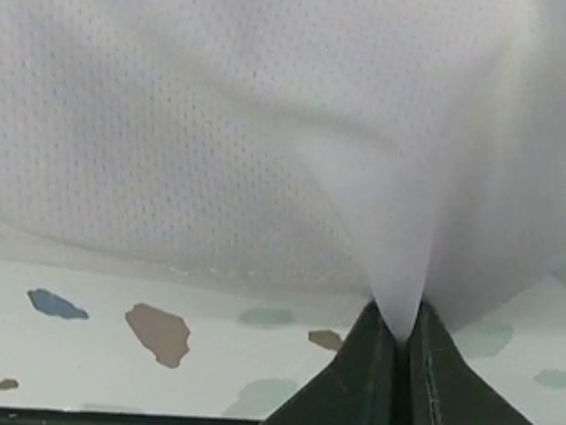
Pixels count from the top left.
The z-distance from the camera to the spot at 19,97 is 119 mm.
Looking through the camera, the spot at 187,258 is about 139 mm away.
The spot at 347,256 is at a depth of 136 mm.
For the spot at 15,66 versus the spot at 195,415, closer to the camera is the spot at 15,66.
The distance of the spot at 347,256 from the spot at 15,66 is about 63 mm.
The spot at 9,322 is at a depth of 159 mm.
Along the camera's viewing axis, the spot at 487,218 is 127 mm out.
The distance from the spot at 487,218 to the spot at 9,322 is 101 mm.
